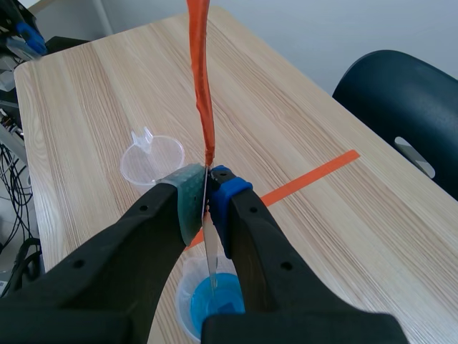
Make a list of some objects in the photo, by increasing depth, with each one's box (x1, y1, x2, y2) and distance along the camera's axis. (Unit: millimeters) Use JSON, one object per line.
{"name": "clear plastic cup", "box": [175, 255, 244, 343], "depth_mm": 346}
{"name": "clear plastic cup", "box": [120, 127, 184, 194], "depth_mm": 447}
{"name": "orange tape strip", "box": [186, 150, 360, 249], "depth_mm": 486}
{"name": "dark blue chair", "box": [333, 50, 458, 200], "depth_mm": 552}

